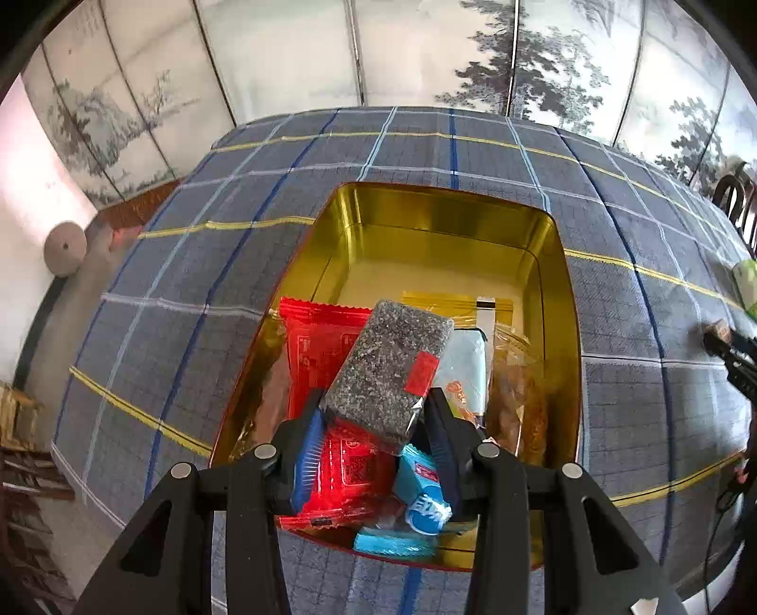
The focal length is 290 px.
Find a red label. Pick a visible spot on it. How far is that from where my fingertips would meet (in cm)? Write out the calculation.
Where the fingertips would meet: at (376, 397), depth ≈ 13.1 cm
Red label: at (424, 368), depth ≈ 10.6 cm
Forward = object depth - fingertip depth = 10.6 - 13.1 = -2.5 cm
Right of the fingertips ≈ 1.8 cm
Down from the fingertips ≈ -1.8 cm
Distance = sqrt(forward^2 + right^2 + down^2) = sqrt((-2.5)^2 + 1.8^2 + (-1.8)^2) = 3.6 cm
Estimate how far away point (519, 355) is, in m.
0.153
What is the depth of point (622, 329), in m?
0.183
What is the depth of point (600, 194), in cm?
27.6
